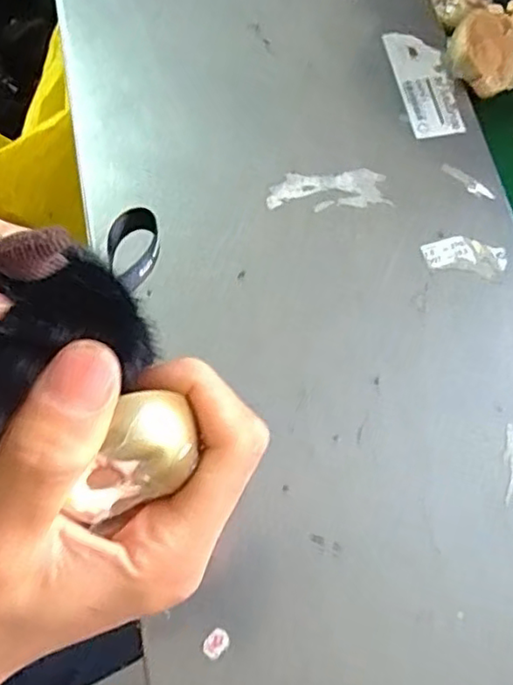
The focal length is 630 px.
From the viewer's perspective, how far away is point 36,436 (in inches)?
6.13

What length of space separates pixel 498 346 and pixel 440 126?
0.140m

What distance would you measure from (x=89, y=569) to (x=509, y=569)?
208 millimetres

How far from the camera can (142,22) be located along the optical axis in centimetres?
40.3

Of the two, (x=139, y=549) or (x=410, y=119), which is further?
(x=410, y=119)

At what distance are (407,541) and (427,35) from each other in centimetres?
30.5

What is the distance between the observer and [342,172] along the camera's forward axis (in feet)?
1.189

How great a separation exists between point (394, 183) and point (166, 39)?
0.572 feet

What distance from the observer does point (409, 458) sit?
1.023 ft

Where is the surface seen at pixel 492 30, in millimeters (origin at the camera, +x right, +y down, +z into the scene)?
(147, -194, 386)

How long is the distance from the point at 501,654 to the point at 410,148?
0.272 metres

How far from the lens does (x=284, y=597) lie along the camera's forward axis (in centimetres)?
29.1

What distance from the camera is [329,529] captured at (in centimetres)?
30.0

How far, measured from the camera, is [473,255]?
1.145 ft

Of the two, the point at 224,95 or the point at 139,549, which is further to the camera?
the point at 224,95

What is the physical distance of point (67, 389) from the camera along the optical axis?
15.8cm

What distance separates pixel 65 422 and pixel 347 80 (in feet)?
1.018

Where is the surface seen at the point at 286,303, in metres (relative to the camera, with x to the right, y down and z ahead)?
(0.016, -0.022, 0.338)

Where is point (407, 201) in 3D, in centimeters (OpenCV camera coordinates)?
(8.7, -8.1, 35.7)

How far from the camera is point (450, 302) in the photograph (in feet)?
1.119
